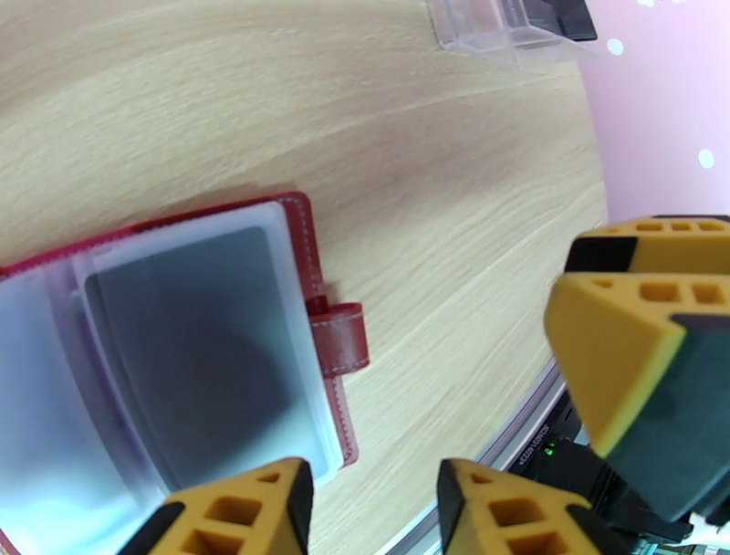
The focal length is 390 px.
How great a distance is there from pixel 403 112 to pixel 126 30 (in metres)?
0.117

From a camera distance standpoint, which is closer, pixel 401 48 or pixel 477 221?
pixel 401 48

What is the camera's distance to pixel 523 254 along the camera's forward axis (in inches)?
8.89

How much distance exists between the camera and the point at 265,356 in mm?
107

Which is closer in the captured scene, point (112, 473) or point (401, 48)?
point (112, 473)

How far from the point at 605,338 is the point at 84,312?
119 mm

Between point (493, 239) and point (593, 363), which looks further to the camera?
point (493, 239)

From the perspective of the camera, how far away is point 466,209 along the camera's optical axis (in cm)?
18.5

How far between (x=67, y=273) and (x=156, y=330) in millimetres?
29

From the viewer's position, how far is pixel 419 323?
0.552 feet

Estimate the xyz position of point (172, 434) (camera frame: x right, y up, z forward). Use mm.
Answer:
(-54, -41, 90)

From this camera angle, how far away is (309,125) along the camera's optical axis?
0.125m

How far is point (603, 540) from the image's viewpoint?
0.154ft

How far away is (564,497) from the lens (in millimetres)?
64

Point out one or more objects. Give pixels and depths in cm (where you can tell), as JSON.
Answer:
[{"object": "wallet", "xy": [306, 236], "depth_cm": 12.5}, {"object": "grey card", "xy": [202, 357], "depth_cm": 9.5}, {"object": "clear case", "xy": [493, 28]}]

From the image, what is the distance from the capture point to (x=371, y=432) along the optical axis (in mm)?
155

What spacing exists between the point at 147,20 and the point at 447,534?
16.9cm

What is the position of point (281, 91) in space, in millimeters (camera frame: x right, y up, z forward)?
(-29, 66, 116)
